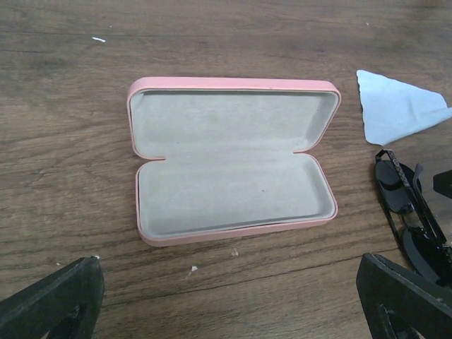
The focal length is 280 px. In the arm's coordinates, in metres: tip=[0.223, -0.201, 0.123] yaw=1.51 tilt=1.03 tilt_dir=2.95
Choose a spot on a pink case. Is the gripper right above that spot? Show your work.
Pink case: pixel (233, 174)
Spot straight below the gripper: (195, 312)
Offset right in the image ≈ 0.027 m
Offset up in the image ≈ 0.113 m
Image right, in the arm's axes = (cos(yaw), sin(yaw)) = (cos(1.51), sin(1.51)) = (0.061, 0.998)
Image up, in the arm's axes = (-sin(yaw), cos(yaw)) = (-0.998, 0.061)
Move = offset right * image right + offset up * image up = 0.027 * (0.061, 0.998) + 0.113 * (-0.998, 0.061) = (-0.111, 0.034) m
Target = tip + move = (0.223, -0.201) + (-0.111, 0.034) = (0.112, -0.167) m
Length of the move = sqrt((-0.111)^2 + 0.034^2) = 0.116 m
Lined up (within 0.02 m)? 0.116 >= 0.02, so no
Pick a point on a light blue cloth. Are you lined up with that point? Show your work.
Light blue cloth: pixel (399, 109)
Spot straight below the gripper: (195, 312)
Offset right in the image ≈ 0.249 m
Offset up in the image ≈ 0.239 m
Image right, in the arm's axes = (cos(yaw), sin(yaw)) = (cos(1.51), sin(1.51)) = (0.061, 0.998)
Image up, in the arm's axes = (-sin(yaw), cos(yaw)) = (-0.998, 0.061)
Move = offset right * image right + offset up * image up = 0.249 * (0.061, 0.998) + 0.239 * (-0.998, 0.061) = (-0.223, 0.263) m
Target = tip + move = (0.223, -0.201) + (-0.223, 0.263) = (0.000, 0.062) m
Length of the move = sqrt((-0.223)^2 + 0.263^2) = 0.345 m
Lined up (within 0.02 m)? 0.345 >= 0.02, so no
